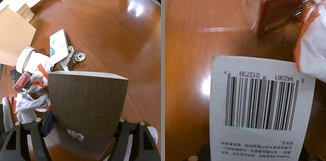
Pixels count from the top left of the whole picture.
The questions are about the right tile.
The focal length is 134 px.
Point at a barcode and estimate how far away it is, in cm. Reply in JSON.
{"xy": [259, 117], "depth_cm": 7.0}
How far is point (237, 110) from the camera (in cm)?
6.9
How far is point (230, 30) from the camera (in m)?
0.128
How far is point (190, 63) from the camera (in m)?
0.133
